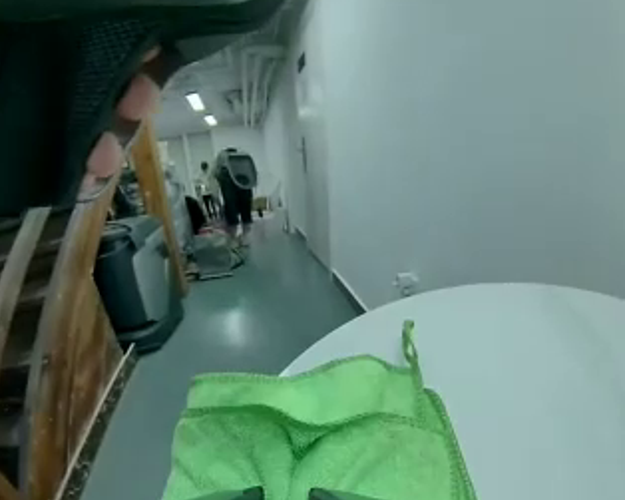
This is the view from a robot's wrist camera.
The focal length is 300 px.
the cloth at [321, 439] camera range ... 10.8 cm
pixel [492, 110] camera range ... 70.0 cm
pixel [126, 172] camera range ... 213.8 cm
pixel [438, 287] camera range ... 99.2 cm
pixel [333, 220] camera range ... 224.3 cm
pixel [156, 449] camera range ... 85.4 cm
